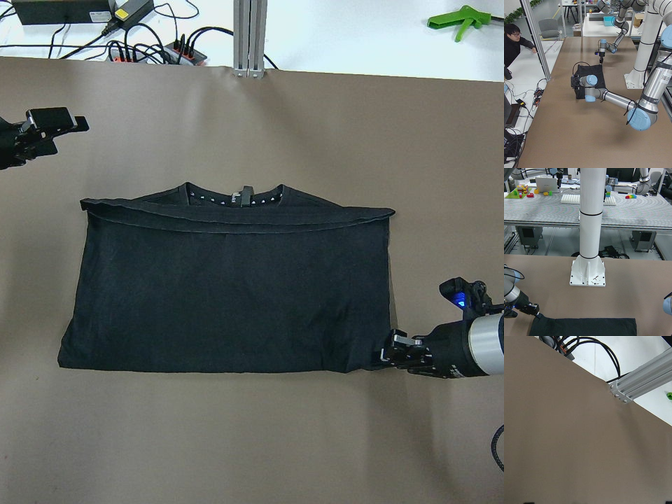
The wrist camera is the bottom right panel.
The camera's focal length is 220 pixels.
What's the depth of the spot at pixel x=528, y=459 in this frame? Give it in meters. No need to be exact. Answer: about 0.34 m
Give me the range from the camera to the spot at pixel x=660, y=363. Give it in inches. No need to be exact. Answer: about 19 in
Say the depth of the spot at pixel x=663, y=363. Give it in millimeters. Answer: about 476 mm
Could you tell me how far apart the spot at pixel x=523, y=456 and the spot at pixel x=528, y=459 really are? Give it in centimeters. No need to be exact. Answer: about 1 cm
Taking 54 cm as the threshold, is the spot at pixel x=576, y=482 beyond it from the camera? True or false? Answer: false
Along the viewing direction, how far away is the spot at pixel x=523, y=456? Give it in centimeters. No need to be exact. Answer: about 34 cm
